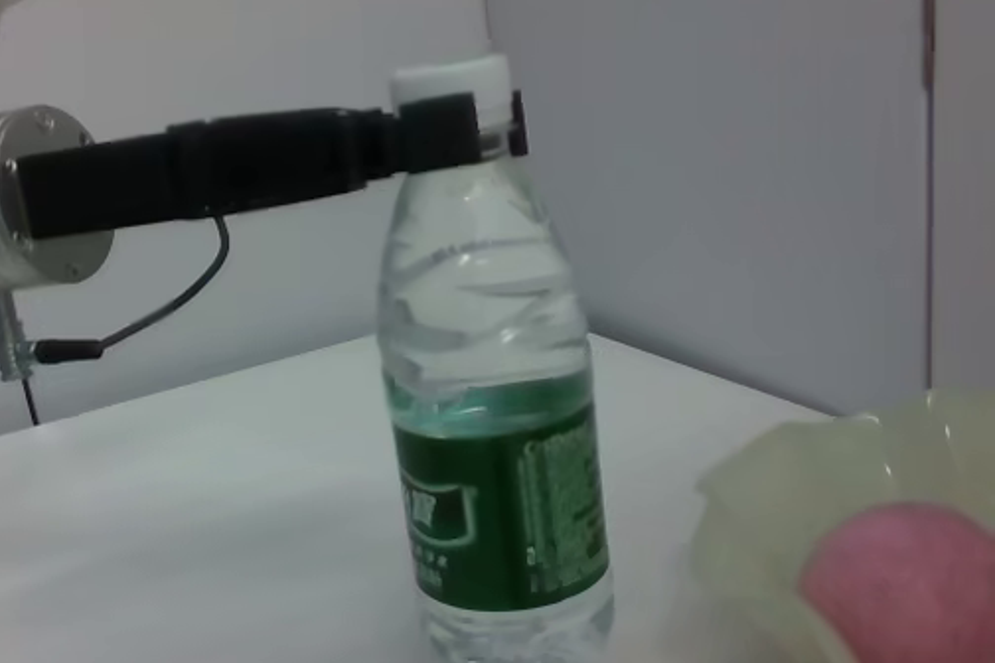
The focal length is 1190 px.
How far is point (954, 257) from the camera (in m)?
0.51
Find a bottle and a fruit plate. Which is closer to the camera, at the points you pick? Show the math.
Bottle: pixel (484, 326), depth ≈ 32.4 cm
Fruit plate: pixel (804, 476), depth ≈ 44.5 cm
Compare the depths: 32.4 < 44.5
Answer: bottle
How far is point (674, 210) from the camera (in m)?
0.69
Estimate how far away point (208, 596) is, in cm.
51.4
